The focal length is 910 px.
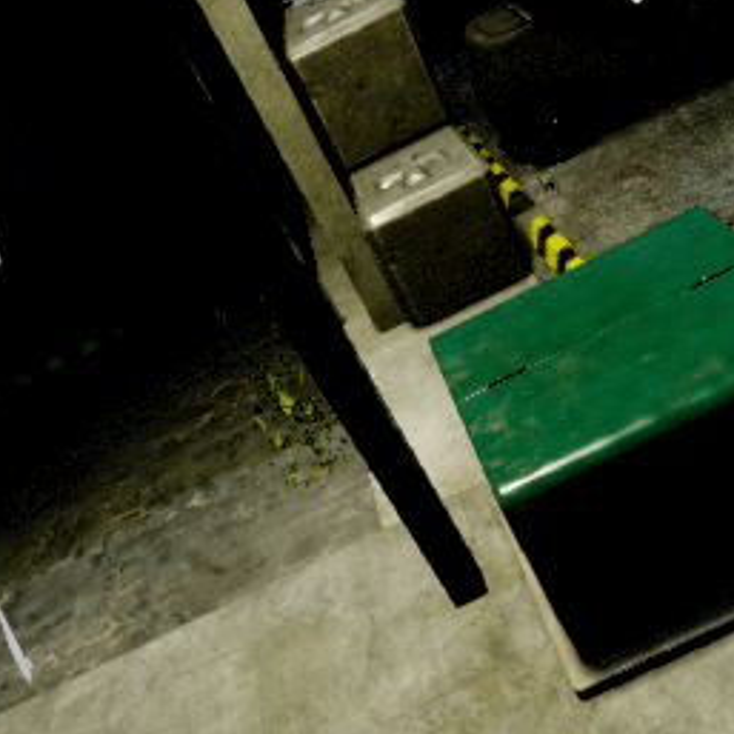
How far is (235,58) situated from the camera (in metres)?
6.24

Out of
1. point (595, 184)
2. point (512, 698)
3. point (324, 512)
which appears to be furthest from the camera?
point (595, 184)

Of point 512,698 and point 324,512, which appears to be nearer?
point 512,698

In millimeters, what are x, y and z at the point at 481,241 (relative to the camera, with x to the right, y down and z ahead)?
(861, -891, 6729)

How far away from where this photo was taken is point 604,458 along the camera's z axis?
3063 millimetres

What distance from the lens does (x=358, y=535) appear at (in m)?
5.94

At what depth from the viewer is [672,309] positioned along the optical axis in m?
3.49

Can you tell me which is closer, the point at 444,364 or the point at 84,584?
the point at 444,364

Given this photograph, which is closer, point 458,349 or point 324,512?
point 458,349

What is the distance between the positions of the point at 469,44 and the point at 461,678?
5.86 m

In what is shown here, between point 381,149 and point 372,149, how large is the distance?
0.07m

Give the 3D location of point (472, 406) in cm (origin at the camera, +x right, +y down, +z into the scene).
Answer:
(43, 17, 358)

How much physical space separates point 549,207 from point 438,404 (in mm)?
2308

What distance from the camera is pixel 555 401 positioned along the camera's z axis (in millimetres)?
3357

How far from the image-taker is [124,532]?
7.49 meters

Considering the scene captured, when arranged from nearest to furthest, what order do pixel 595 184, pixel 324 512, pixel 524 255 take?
pixel 324 512, pixel 524 255, pixel 595 184

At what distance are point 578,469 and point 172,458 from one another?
5.71m

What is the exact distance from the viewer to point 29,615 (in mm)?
7078

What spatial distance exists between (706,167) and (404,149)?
2.33m

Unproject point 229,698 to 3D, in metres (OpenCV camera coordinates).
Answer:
(-0.66, 1.65, 4.47)

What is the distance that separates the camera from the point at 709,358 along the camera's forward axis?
3.15 metres

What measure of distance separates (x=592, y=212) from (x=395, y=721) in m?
4.55

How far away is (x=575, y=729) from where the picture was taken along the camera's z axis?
11.3 ft
